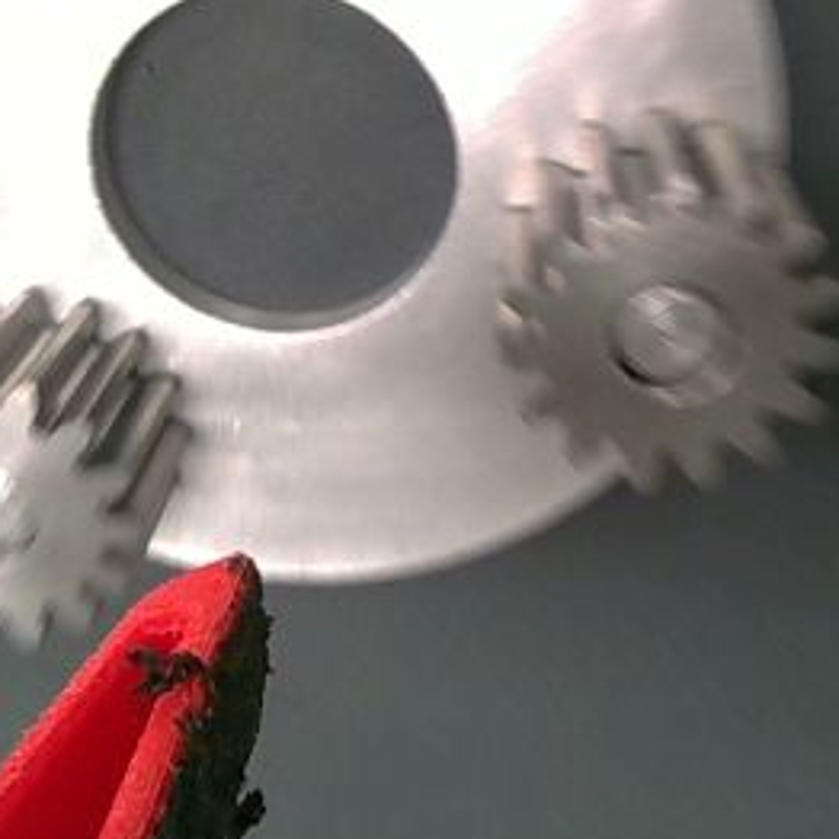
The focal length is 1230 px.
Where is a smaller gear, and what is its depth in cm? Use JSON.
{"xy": [664, 305], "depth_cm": 14.4}
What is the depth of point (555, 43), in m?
0.161
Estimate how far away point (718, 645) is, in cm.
21.0
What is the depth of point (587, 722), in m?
0.217
